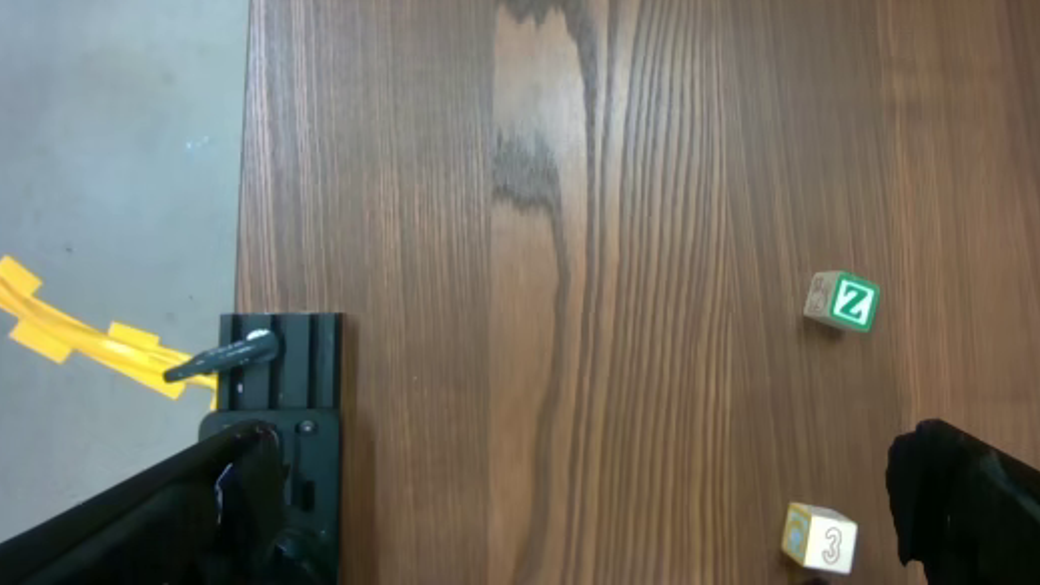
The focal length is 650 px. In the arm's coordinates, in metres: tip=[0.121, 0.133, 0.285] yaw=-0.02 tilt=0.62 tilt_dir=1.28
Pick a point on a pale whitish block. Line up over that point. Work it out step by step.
Pale whitish block: at (820, 533)
Going straight down, the gripper lands at: (499, 348)
Offset right in the picture ≈ 0.186 m
Offset up in the picture ≈ -0.105 m
Picture right, in the arm's axes = (cos(yaw), sin(yaw)) = (cos(-0.02), sin(-0.02)) = (1.000, -0.020)
Picture up, in the arm's axes = (-sin(yaw), cos(yaw)) = (0.020, 1.000)
Move = offset right × picture right + offset up × picture up = 0.186 × (1.000, -0.020) + (-0.105) × (0.020, 1.000) = (0.184, -0.109) m
New position = tip + move = (0.121, 0.133) + (0.184, -0.109) = (0.305, 0.024) m
Distance to move = √(0.184² + (-0.109)²) = 0.214 m
Lined up before the move (within 0.02 m)? 0.214 ≥ 0.02, so no
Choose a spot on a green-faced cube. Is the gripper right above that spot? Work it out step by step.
Green-faced cube: at (842, 301)
Going straight down, the gripper lands at: (499, 348)
Offset right in the picture ≈ 0.205 m
Offset up in the picture ≈ 0.029 m
Picture right, in the arm's axes = (cos(yaw), sin(yaw)) = (cos(-0.02), sin(-0.02)) = (1.000, -0.020)
Picture up, in the arm's axes = (-sin(yaw), cos(yaw)) = (0.020, 1.000)
Move = offset right × picture right + offset up × picture up = 0.205 × (1.000, -0.020) + 0.029 × (0.020, 1.000) = (0.206, 0.025) m
New position = tip + move = (0.121, 0.133) + (0.206, 0.025) = (0.327, 0.158) m
Distance to move = √(0.206² + 0.025²) = 0.208 m
Lined up (within 0.02 m)? 0.208 ≥ 0.02, so no
